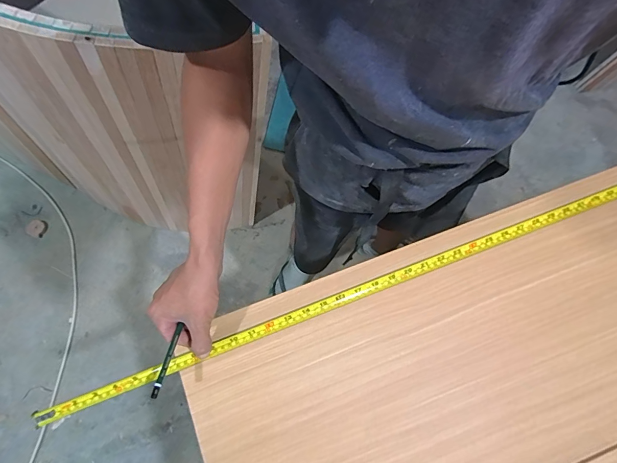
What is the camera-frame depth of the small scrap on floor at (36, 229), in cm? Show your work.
Edges: (25, 228), (48, 228)
Physical size across the line of sight ≈ 8.9 cm
Size in pixels = 48 - 25 = 23 px
Focal length ≈ 350 px
Distance from the camera = focal length * physical size / size in pixels = 350 * 8.9 / 23 = 135.4 cm
